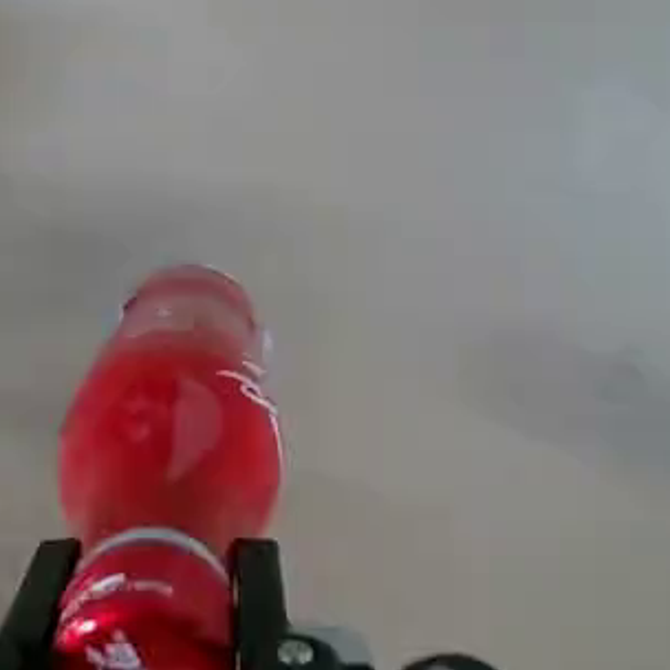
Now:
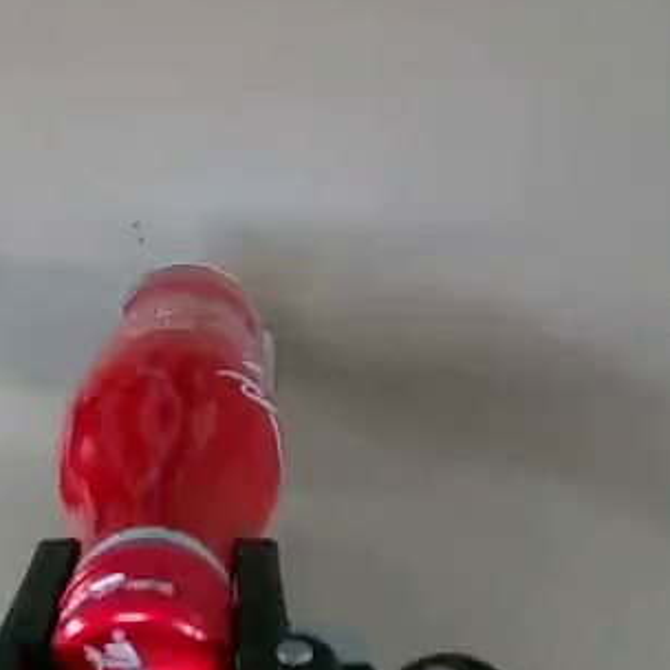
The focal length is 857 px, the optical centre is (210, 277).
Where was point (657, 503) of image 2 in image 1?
[160, 258]
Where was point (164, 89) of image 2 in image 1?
out of view
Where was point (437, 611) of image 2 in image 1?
[14, 338]
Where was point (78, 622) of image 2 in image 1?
moved
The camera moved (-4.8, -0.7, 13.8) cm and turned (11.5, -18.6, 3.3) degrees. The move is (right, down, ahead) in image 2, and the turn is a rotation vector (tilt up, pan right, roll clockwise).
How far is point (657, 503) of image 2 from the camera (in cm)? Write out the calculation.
In image 1: (160, 258)
Lens distortion: small
Without the rotation = (160, 258) rotated by (-11.5, 18.6, -3.3) degrees = (450, 430)
Parallax in x = 450 - 657 = -207 px
Pixels from centre = 450 - 210 = 240 px
Depth = (focal length * move right - pixels from centre * move ahead) / parallax = (857 * (-4.8) - 240 * 13.8) / (-207) = (-4113.6 - 3312) / (-207) = -7425.6 / (-207) = 35.9 cm
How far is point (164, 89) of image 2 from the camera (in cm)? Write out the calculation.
In image 1: out of view, so can't triangulate
Estimated depth ~ 50.2 cm
